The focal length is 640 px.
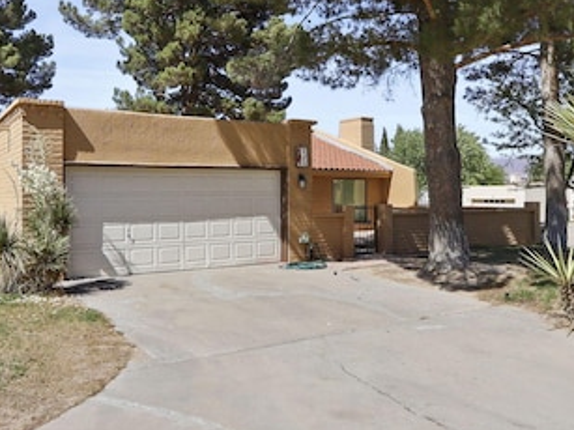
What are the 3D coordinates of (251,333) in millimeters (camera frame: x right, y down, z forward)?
(-463, 1534, 8382)

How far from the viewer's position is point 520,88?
861 inches

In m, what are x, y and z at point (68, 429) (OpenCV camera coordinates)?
(-1.70, 1.65, 5.02)

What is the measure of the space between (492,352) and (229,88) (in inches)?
820

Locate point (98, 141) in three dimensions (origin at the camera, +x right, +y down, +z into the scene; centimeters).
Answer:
(-381, -150, 1288)

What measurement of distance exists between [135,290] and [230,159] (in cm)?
447

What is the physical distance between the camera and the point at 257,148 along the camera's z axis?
601 inches

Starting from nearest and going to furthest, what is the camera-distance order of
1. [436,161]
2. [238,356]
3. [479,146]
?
[238,356] → [436,161] → [479,146]

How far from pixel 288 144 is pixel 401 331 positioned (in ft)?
26.3

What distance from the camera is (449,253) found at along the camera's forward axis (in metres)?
13.3

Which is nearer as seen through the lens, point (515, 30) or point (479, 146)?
point (515, 30)

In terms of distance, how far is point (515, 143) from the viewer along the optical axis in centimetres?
2880

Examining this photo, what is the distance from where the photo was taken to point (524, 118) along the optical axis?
2692cm

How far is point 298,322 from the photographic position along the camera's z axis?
358 inches

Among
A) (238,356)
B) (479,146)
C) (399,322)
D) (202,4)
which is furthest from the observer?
(479,146)

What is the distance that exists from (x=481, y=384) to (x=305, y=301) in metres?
4.53

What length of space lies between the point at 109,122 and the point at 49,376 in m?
7.59

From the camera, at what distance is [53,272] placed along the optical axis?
1077 cm

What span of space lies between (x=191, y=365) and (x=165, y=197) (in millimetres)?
7449

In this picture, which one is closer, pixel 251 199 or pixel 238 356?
pixel 238 356

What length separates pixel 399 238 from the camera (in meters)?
18.3

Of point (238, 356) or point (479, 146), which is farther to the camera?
point (479, 146)

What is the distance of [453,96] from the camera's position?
43.8 ft
